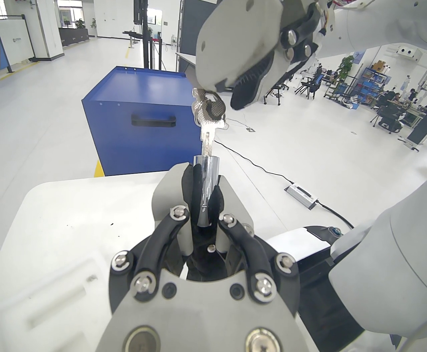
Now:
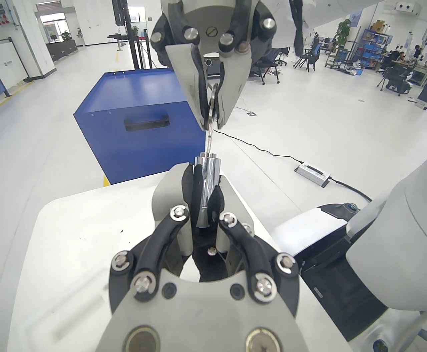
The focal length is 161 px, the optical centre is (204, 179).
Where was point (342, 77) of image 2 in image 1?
[338, 109]
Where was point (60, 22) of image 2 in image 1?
[76, 10]
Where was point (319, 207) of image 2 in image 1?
[305, 227]
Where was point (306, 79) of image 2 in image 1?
[305, 106]
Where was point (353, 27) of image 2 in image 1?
[355, 64]
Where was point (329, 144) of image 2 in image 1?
[320, 169]
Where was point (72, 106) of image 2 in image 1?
[75, 93]
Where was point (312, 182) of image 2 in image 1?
[300, 203]
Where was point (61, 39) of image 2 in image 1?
[74, 26]
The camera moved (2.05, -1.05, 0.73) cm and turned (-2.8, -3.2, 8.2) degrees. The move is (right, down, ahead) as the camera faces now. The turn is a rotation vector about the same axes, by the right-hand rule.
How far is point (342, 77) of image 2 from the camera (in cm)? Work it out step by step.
In image 1: (338, 109)
Lens distortion: too large to triangulate
Depth by eye: about 446.0 cm
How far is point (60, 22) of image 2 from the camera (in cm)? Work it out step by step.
In image 1: (76, 10)
Lens distortion: too large to triangulate
Depth by eye: about 482.0 cm
